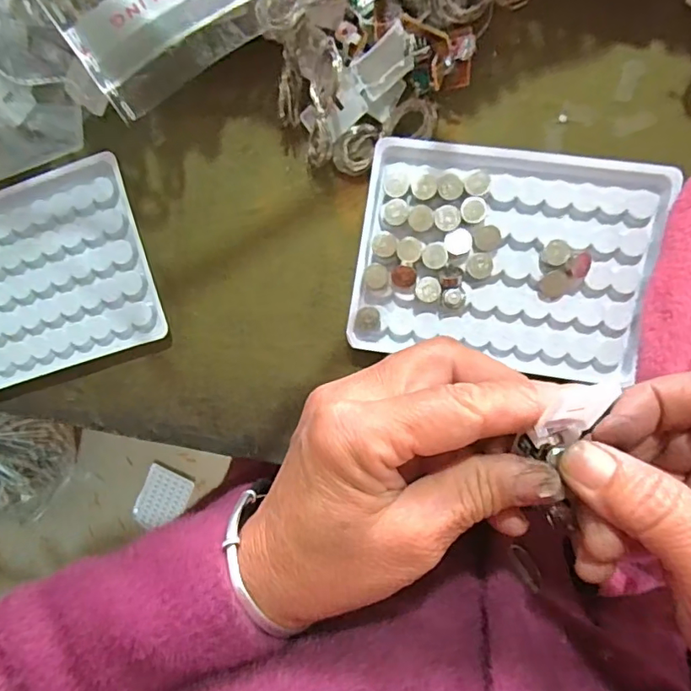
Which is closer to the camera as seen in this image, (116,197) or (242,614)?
(242,614)

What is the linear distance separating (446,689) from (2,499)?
3.085 ft

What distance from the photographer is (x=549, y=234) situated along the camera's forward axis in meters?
0.248

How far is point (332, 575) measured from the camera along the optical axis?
177mm

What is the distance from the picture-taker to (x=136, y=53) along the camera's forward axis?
11.2 cm

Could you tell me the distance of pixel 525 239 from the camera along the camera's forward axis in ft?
0.812

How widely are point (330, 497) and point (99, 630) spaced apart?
0.114 metres

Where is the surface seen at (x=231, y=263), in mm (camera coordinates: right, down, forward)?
(-57, -40, 266)

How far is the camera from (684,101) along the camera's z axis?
255 millimetres

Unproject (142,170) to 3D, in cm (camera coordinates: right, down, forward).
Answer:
(-10.2, -8.6, 26.8)

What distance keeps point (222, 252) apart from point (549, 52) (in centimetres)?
17.2

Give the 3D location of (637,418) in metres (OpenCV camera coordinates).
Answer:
(0.104, 0.027, 0.197)

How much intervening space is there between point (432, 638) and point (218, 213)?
223 mm

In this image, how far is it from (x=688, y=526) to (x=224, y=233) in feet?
0.732

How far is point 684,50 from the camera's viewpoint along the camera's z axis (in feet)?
0.833

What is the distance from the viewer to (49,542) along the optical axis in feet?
3.424

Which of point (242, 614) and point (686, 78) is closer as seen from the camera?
point (242, 614)

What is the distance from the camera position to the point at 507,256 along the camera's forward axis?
0.248 metres

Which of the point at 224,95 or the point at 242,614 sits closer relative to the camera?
the point at 242,614

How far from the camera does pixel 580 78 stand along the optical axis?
0.839 feet

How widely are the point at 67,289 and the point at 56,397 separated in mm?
58
